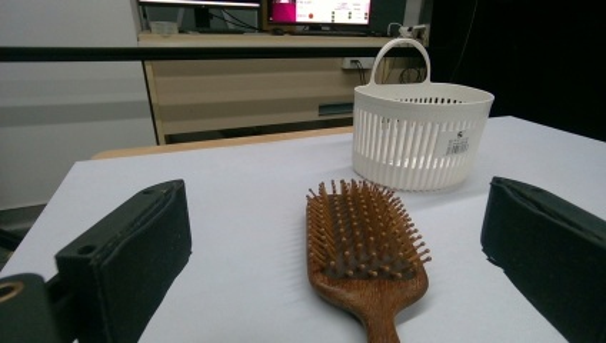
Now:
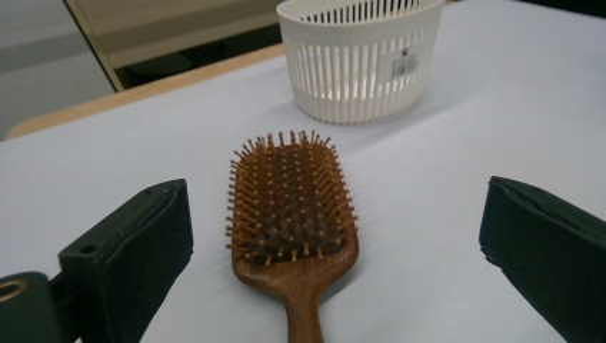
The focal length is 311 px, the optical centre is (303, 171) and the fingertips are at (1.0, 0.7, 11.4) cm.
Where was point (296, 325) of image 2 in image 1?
[377, 332]
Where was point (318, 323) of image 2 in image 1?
[396, 335]
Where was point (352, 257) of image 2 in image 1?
[423, 286]
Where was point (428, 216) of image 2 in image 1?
[488, 270]
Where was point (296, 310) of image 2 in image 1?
[376, 320]
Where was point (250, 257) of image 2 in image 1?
[328, 271]
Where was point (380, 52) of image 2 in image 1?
[441, 130]
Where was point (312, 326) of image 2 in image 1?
[392, 335]
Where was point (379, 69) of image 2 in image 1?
[437, 144]
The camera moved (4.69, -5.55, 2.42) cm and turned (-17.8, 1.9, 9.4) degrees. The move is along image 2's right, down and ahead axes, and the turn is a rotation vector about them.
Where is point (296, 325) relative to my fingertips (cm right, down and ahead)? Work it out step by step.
In image 1: (377, 332)
Lens distortion: small
Without the rotation = (377, 332) rotated by (17.8, -1.9, -9.4) degrees = (375, 212)
Shift in y = 212 - 325 = -113 px
Pixels from centre = 212 - 171 = 41 px
Depth = (focal length × move down - pixels from centre × move ahead) / shift = (311 × (-5.55) - 41 × 2.42) / (-113) = (-1726.05 - 99.22) / (-113) = -1825.27 / (-113) = 16.2 cm
Right of the camera = (x - centre x) × depth / focal length = (296 - 303) × 16.2 / 311 = -0.4 cm
Down from the camera = (y - centre y) × depth / focal length = (325 - 171) × 16.2 / 311 = 8.0 cm
From the fingertips = (right, down, depth) - fingertips = (-0.4, 8.0, 16.2) - (1.0, 0.7, 11.4) = (-1.4, 7.3, 4.8) cm
Between the fingers? no
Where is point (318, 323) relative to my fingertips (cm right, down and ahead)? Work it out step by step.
In image 1: (396, 335)
Lens distortion: small
Without the rotation = (396, 335) rotated by (17.8, -1.9, -9.4) degrees = (392, 211)
Shift in y = 211 - 323 = -112 px
Pixels from centre = 211 - 171 = 40 px
Depth = (focal length × move down - pixels from centre × move ahead) / shift = (311 × (-5.55) - 40 × 2.42) / (-112) = (-1726.05 - 96.8) / (-112) = -1822.85 / (-112) = 16.3 cm
Right of the camera = (x - centre x) × depth / focal length = (318 - 303) × 16.3 / 311 = 0.8 cm
Down from the camera = (y - centre y) × depth / focal length = (323 - 171) × 16.3 / 311 = 8.0 cm
From the fingertips = (right, down, depth) - fingertips = (0.8, 8.0, 16.3) - (1.0, 0.7, 11.4) = (-0.2, 7.3, 4.9) cm
Between the fingers? no
